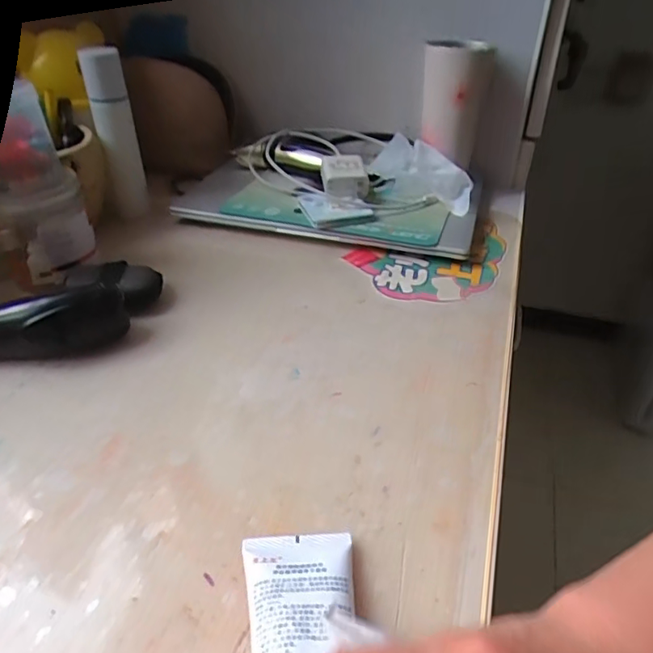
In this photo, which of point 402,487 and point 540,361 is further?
point 540,361

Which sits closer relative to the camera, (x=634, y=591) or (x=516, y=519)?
(x=634, y=591)

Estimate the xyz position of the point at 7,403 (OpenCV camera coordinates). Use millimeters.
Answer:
(-237, 57, 386)

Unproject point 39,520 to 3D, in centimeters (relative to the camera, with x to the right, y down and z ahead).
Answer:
(-17.3, 11.7, 31.2)

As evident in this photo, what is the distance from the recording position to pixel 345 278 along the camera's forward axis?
52.7cm

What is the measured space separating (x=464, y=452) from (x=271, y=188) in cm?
39.0

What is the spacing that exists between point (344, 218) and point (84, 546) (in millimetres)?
385

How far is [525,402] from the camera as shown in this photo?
4.192 ft

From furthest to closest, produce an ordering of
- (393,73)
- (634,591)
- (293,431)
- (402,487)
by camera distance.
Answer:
1. (393,73)
2. (293,431)
3. (402,487)
4. (634,591)

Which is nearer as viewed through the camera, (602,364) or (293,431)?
(293,431)

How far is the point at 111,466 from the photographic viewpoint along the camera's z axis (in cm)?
34.5

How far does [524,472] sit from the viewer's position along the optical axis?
4.388ft

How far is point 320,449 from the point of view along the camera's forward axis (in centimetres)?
35.7

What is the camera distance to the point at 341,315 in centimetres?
47.7

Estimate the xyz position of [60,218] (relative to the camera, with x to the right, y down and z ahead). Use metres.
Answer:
(-0.241, -0.098, 0.470)

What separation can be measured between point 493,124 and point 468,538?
0.861 meters

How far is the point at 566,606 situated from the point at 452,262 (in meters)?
0.370

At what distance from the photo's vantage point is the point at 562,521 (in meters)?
1.361

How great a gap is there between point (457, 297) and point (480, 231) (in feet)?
0.474

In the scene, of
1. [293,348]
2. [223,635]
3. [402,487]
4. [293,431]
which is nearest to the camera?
[223,635]

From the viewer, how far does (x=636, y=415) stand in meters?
1.240

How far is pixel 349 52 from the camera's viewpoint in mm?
590

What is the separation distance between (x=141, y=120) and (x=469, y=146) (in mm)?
675
